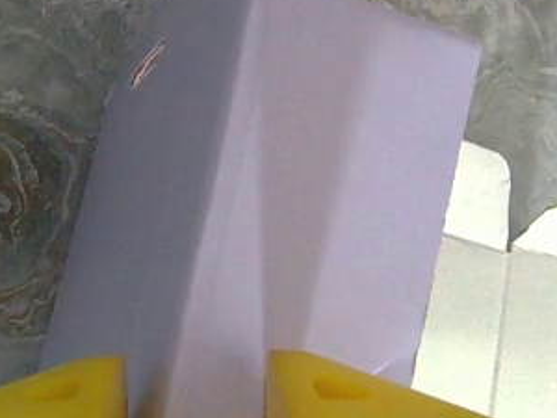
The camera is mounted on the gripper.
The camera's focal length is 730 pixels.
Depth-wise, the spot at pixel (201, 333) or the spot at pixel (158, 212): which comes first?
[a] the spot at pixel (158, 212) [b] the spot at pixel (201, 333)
[b]
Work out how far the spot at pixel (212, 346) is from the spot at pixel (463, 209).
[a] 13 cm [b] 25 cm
[b]
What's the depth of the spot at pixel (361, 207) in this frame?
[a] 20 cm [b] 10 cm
[b]
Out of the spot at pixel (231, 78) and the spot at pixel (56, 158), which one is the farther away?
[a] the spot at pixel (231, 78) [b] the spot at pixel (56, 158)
[b]
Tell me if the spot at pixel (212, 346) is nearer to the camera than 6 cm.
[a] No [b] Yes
[a]
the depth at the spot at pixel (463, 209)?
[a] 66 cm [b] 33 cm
[b]
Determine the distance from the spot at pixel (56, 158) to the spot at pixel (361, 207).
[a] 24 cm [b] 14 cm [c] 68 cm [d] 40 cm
[b]
